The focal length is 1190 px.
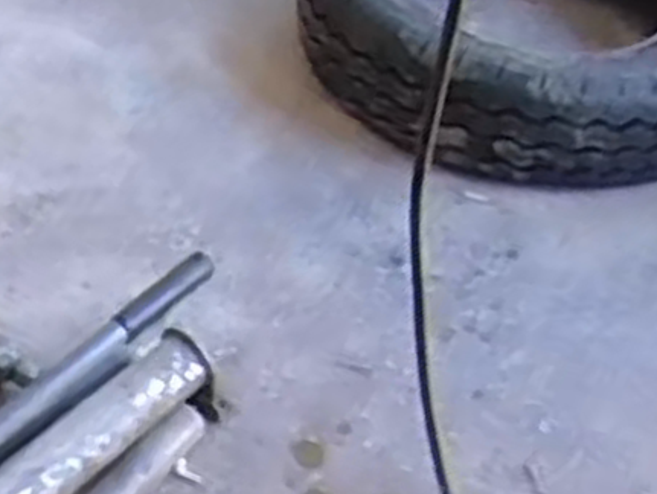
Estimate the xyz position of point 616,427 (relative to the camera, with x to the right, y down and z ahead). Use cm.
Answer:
(27.9, 17.5, 117.4)

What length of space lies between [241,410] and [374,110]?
0.465 meters

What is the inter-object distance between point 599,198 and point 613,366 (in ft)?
0.831

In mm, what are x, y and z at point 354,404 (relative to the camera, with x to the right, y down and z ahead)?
(25, 155, 1168)

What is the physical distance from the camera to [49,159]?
140.1cm

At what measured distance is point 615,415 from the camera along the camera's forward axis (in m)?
1.186

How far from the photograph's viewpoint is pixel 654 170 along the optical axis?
4.660 ft

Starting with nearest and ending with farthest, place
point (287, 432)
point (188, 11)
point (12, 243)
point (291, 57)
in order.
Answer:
point (287, 432) < point (12, 243) < point (291, 57) < point (188, 11)

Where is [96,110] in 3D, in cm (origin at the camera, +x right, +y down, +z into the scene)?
(-29.5, -17.4, 150.2)

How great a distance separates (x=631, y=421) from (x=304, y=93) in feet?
1.888

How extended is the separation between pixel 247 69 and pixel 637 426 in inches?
25.52

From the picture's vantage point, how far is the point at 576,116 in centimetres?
134.3

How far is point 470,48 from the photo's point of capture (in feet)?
4.470

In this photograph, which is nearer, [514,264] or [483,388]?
[483,388]

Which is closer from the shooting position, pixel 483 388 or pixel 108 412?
pixel 108 412

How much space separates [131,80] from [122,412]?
0.634 metres

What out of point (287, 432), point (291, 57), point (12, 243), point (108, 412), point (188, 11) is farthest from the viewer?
point (188, 11)

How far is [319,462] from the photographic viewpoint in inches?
43.60

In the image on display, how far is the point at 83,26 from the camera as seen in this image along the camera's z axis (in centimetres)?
161.8

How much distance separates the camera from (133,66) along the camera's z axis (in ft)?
5.128

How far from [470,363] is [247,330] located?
229 millimetres

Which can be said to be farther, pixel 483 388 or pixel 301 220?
pixel 301 220

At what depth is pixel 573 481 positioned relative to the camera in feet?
3.698
